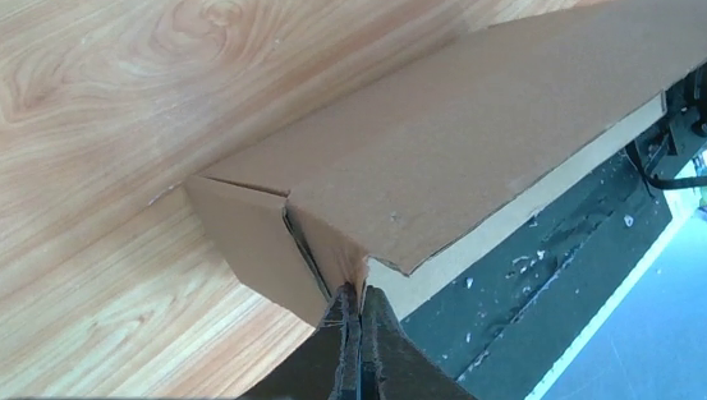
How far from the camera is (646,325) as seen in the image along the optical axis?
16.46 inches

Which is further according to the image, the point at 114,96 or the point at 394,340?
the point at 114,96

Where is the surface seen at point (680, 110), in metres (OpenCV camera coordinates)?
(0.242, -0.066, 0.405)

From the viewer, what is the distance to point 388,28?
28.2 centimetres

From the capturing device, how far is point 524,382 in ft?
1.138

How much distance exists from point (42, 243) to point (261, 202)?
0.325ft

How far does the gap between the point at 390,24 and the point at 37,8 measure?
15.5 cm

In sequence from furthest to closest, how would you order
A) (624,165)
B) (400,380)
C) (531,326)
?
(624,165) > (531,326) > (400,380)

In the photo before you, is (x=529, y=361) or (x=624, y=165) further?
(x=624, y=165)

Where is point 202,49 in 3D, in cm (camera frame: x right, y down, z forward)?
(-6.3, -6.2, 23.4)

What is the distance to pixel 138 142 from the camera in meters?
0.223

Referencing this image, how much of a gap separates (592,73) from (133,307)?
0.634 ft

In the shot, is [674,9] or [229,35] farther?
[229,35]

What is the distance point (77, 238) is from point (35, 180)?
0.026 m

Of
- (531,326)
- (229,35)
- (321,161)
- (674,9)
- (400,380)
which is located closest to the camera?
(400,380)

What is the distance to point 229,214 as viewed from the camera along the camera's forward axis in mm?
198

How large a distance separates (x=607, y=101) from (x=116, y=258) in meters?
0.187

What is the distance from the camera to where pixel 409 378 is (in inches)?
3.30

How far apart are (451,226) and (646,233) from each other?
0.339 m

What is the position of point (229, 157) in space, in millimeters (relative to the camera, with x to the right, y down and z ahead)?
(-54, -18, 242)

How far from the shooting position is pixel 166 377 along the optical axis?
0.234 meters

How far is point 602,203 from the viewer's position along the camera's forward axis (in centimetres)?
37.8

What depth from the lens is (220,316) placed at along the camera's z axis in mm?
245
